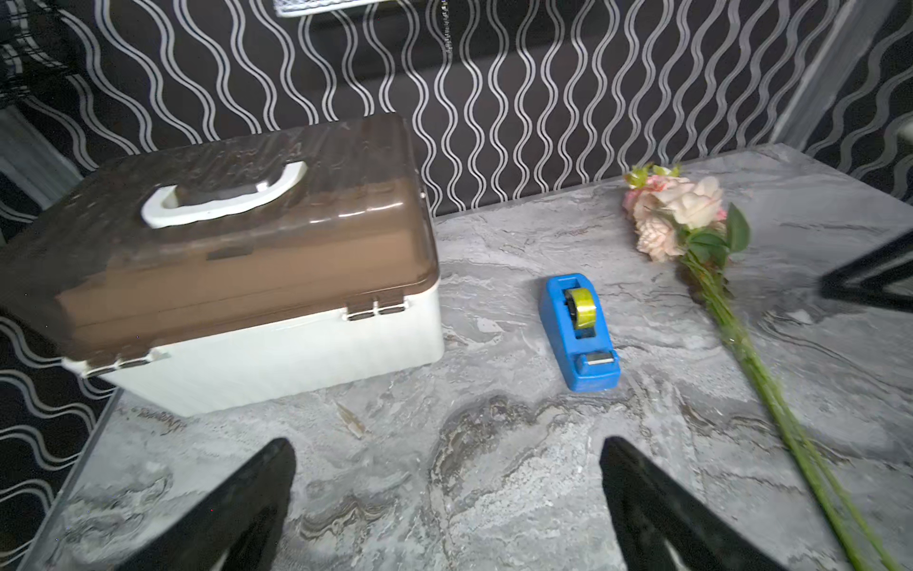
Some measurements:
1. Is the bright blue plastic tape dispenser @ (x=572, y=316) on the left or right of the gripper as seen in the photo?
Right
2. would 10 cm of forward travel leave the gripper short of the bouquet @ (x=686, y=227)
Yes
3. Along the approach vector, what's the offset from the TCP to the bright blue plastic tape dispenser @ (x=572, y=316)?
Around 22.9 cm
4. Would lining up on the bouquet @ (x=686, y=227) mean heading right?
Yes
